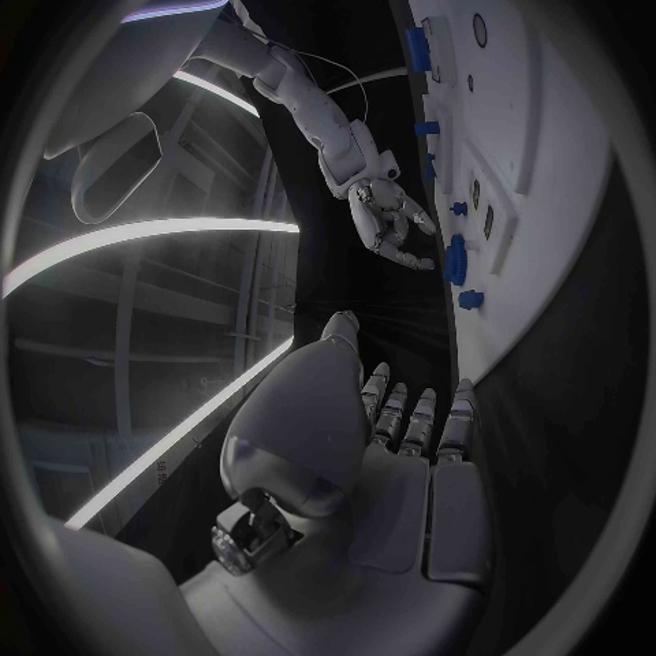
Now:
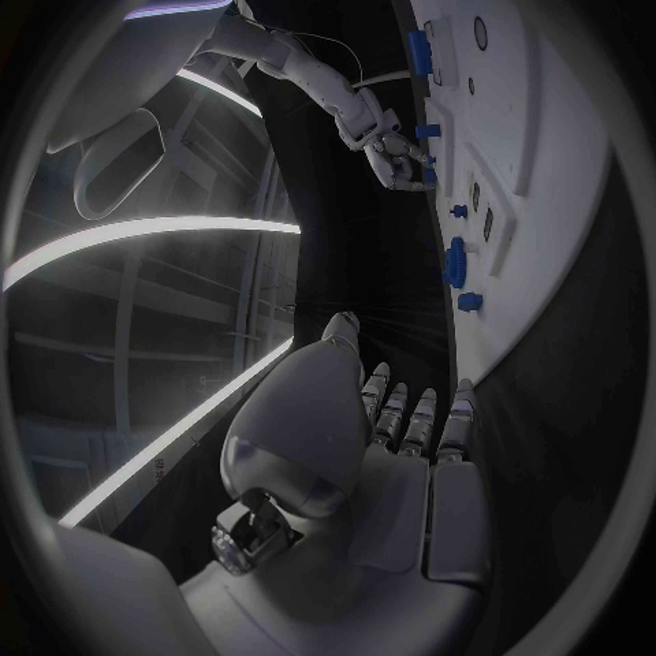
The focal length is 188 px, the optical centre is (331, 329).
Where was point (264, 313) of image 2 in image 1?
[264, 313]
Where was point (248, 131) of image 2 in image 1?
[245, 131]
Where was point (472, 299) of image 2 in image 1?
[473, 297]
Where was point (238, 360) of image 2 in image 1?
[239, 360]
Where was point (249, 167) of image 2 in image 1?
[247, 167]
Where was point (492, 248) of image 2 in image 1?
[493, 245]
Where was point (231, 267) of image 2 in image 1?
[230, 267]
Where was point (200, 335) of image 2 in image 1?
[200, 336]
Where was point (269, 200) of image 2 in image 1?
[268, 199]
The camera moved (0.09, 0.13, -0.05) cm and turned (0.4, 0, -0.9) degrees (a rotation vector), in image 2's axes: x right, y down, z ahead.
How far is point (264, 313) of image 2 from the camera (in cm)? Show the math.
In image 1: (264, 313)
Lens distortion: small
With the camera's turn undone = (264, 313) rotated by (-0.4, 0, 0.9) degrees = (264, 313)
Parallax in x = 264 - 264 = 0 px, too small to triangulate
Depth: about 250.2 cm
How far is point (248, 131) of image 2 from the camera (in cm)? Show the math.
In image 1: (245, 131)
Lens distortion: too large to triangulate
Depth: about 209.5 cm
